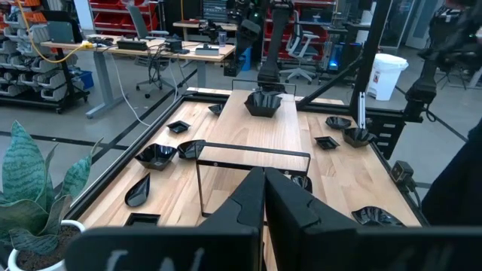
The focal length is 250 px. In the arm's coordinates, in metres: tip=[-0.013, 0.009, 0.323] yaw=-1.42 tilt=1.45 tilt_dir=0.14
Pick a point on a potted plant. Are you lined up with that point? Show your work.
Potted plant: at (33, 196)
Spot straight below the gripper: below the image
Gap right in the image ≈ -0.292 m
Gap up in the image ≈ 0.172 m
Image right, in the arm's axes = (cos(yaw), sin(yaw)) = (cos(-1.42), sin(-1.42)) = (0.150, -0.989)
Image up, in the arm's axes = (-sin(yaw), cos(yaw)) = (0.989, 0.150)
Move = gap right · image right + gap up · image up = -0.292 · (0.150, -0.989) + 0.172 · (0.989, 0.150) = (0.126, 0.315) m
Goal = tip + move = (-0.013, 0.009) + (0.126, 0.315) = (0.113, 0.324) m
Distance to move = √(0.126² + 0.315²) = 0.339 m
Lined up (within 0.02 m)? 0.339 ≥ 0.02, so no
